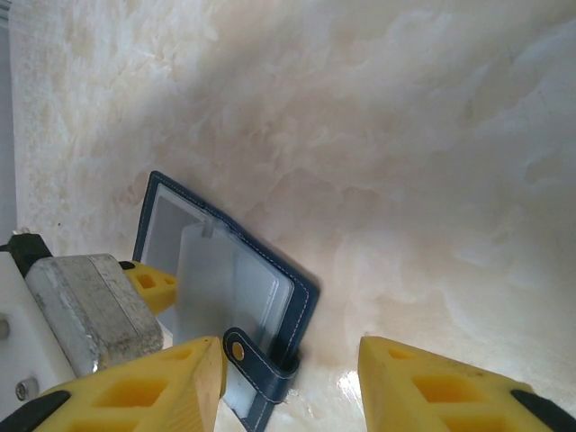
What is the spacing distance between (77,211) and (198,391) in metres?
0.42

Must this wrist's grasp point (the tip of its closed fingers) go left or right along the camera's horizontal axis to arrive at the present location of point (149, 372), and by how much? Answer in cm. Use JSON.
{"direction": "left", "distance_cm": 2.8}

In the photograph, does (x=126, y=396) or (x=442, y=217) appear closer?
(x=126, y=396)

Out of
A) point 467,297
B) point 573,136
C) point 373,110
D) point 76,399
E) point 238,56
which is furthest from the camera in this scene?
point 238,56

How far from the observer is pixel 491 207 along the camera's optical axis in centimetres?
12.1

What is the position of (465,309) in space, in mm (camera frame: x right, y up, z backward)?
(64, -32, -127)

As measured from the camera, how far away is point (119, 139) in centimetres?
33.2

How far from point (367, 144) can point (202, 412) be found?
0.12 metres

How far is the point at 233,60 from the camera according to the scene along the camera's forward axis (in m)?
0.21

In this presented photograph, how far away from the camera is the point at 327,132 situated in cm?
16.8

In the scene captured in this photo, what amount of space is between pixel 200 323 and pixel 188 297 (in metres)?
0.02

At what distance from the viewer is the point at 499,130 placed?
119 mm

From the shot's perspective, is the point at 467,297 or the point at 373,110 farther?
the point at 373,110

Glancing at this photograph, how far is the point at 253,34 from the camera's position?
20.2 cm

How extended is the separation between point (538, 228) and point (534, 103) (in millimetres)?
40

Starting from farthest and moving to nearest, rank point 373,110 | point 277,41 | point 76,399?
1. point 277,41
2. point 373,110
3. point 76,399

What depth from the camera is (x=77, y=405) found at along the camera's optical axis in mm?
60

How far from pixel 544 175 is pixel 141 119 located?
11.32 inches

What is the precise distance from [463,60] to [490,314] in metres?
0.09

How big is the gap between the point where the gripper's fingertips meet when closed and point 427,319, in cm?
6.9

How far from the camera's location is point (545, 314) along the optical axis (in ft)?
0.36

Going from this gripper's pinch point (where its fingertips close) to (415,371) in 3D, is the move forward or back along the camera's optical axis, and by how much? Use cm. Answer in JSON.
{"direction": "back", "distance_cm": 2.3}

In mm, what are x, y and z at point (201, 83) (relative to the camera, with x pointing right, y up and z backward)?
(-59, 92, -239)

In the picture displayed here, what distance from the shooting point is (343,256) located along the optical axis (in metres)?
0.16

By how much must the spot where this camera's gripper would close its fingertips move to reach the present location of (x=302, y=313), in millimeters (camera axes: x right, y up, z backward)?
(7, -11, -81)

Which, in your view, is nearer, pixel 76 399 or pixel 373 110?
pixel 76 399

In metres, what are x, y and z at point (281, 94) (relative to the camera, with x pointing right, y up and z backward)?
(-0.004, 0.066, -0.188)
